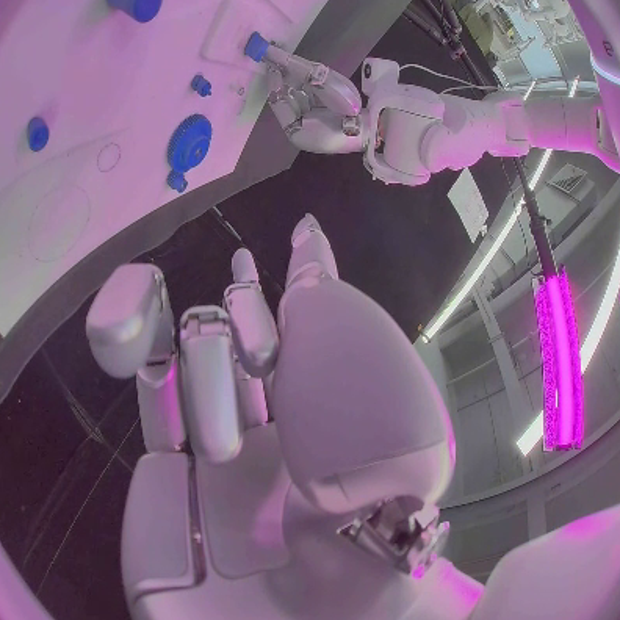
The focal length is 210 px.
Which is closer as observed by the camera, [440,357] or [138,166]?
[138,166]

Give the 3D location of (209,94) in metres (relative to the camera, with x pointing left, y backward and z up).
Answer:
(0.097, -0.149, 0.165)

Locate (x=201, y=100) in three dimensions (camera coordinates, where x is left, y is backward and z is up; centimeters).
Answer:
(11.6, -16.4, 17.7)

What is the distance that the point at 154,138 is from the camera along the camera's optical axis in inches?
5.71

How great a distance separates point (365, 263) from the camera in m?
1.03

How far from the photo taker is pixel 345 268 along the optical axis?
1.04 m

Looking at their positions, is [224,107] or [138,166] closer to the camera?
[138,166]

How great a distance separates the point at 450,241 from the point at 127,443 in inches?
62.01

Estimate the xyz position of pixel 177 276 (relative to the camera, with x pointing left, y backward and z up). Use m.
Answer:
(0.492, -0.695, 0.095)

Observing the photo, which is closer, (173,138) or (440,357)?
(173,138)

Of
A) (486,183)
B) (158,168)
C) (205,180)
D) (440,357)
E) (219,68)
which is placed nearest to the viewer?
(219,68)

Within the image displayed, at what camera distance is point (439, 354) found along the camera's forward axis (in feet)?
9.22

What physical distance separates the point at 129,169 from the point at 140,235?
10.2cm

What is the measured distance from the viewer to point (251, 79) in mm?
200

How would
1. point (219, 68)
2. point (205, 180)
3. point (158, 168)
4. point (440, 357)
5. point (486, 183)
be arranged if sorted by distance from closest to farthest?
point (219, 68) → point (158, 168) → point (205, 180) → point (486, 183) → point (440, 357)

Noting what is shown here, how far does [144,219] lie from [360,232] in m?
0.93

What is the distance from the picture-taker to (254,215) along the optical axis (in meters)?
0.92

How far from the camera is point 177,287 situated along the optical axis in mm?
694

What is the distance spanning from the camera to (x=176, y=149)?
0.17 m

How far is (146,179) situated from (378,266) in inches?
39.80

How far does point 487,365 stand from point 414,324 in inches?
89.73

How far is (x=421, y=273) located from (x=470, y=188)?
20.39 inches

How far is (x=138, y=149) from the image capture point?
136 millimetres
